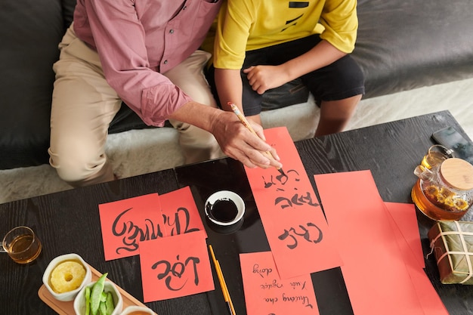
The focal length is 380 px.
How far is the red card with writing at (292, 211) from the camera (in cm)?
94.4
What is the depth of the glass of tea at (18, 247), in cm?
85.4
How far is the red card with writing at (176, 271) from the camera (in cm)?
86.2
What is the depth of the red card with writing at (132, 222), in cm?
92.4
